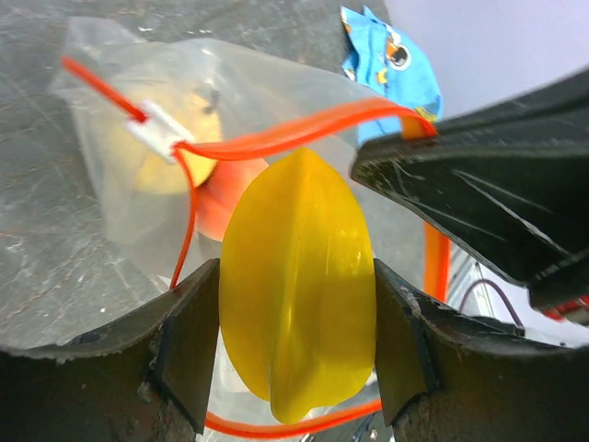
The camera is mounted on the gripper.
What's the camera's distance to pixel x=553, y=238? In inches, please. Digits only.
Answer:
4.8
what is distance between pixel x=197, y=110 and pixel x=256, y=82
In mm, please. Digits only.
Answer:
91
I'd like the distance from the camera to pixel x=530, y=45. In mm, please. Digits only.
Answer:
528
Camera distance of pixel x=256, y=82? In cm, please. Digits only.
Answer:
37.9
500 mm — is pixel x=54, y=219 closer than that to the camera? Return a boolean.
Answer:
True
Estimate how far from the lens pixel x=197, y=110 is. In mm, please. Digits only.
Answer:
316
